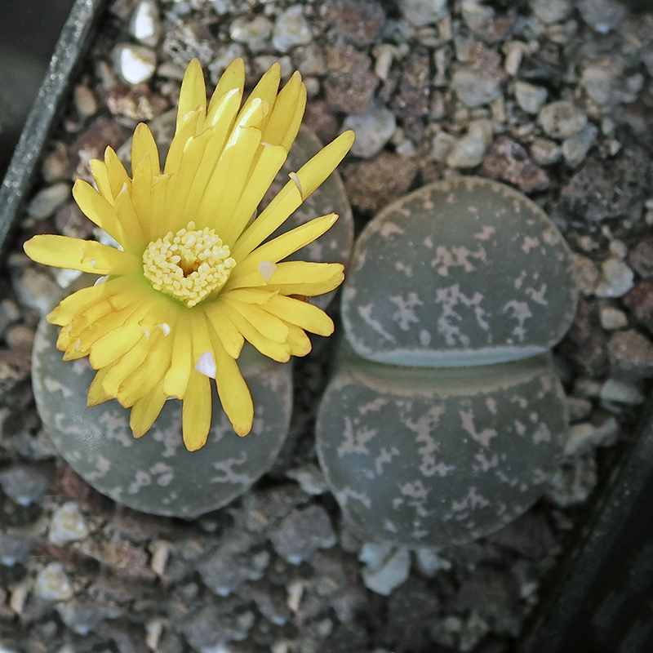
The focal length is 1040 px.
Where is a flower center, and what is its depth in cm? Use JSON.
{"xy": [188, 264], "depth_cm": 8.2}
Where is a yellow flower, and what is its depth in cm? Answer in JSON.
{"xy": [197, 255], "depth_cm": 8.2}
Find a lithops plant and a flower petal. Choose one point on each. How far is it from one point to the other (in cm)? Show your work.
Lithops plant: pixel (447, 364), depth ≈ 9.7 cm
Flower petal: pixel (294, 195), depth ≈ 8.1 cm
Difference across the image ≈ 1.9 cm
Depth difference = 9.7 - 8.1 = 1.6 cm
Distance = √(difference across the image² + depth difference²) = √(1.9² + 1.6²) = 2.5 cm
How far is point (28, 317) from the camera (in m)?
0.105
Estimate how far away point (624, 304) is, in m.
0.103
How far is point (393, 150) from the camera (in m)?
0.103
